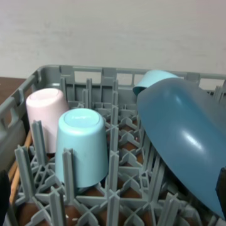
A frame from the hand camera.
To reach the cups at (81, 147), the hand has to go left.
